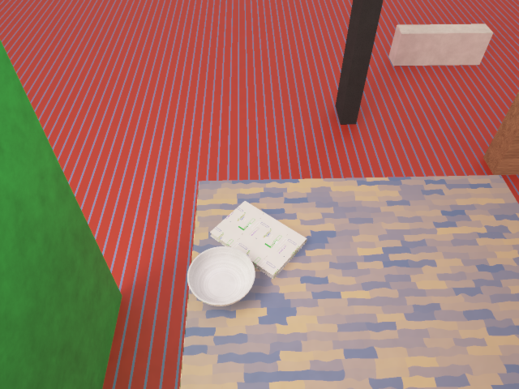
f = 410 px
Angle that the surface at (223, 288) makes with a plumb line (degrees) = 90°
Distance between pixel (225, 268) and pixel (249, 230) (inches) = 4.5 inches
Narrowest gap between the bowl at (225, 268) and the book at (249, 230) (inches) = 0.8 inches
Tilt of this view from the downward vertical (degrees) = 43°
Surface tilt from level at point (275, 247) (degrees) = 0°
